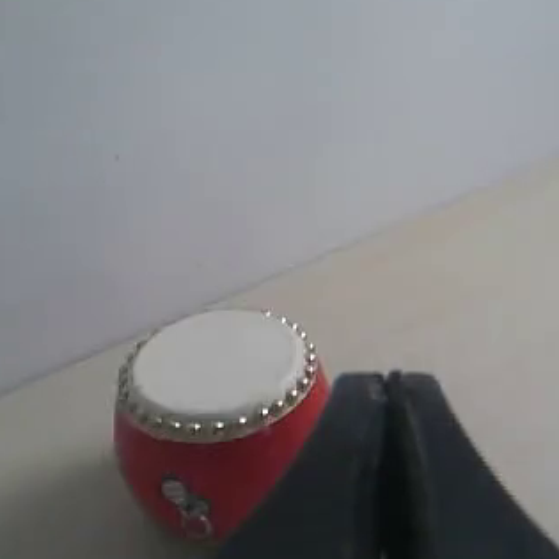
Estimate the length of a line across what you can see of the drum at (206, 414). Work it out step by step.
Real span ≈ 14.0 cm
Opposite edges: (137, 500), (285, 318)
Apparent span = √((285 − 137)² + (500 − 318)²) = 235 px
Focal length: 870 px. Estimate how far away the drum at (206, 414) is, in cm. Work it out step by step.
Distance from the camera = focal length × real span / apparent span = 870 × 14.0 / 235 = 51.8 cm
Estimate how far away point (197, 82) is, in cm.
69.1
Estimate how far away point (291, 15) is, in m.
0.722
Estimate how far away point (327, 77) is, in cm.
77.1
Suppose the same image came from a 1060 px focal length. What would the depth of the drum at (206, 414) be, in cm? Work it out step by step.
Distance from the camera = focal length × real span / apparent span = 1060 × 14.0 / 235 = 63.1 cm
